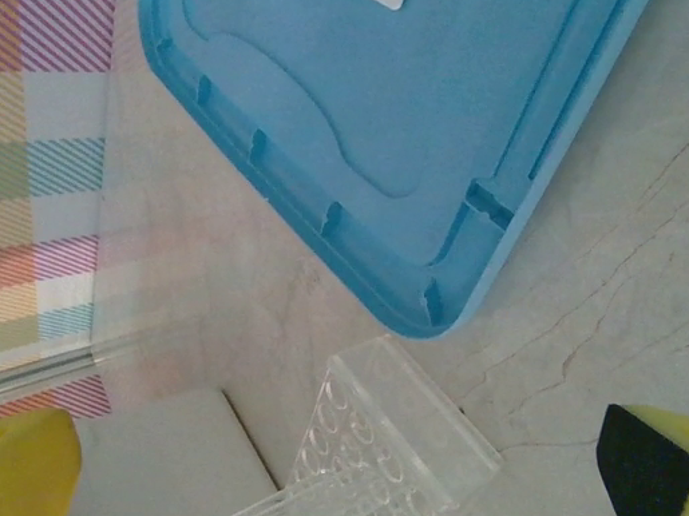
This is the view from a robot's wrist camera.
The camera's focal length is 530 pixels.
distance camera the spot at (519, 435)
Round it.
20 cm from the camera.
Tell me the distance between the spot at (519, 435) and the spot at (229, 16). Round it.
Looks like 26 cm.
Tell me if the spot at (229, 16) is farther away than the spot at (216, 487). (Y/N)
N.
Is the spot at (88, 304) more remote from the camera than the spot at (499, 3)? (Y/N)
Y.
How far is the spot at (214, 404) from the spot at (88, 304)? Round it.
Somewhere around 51 cm.
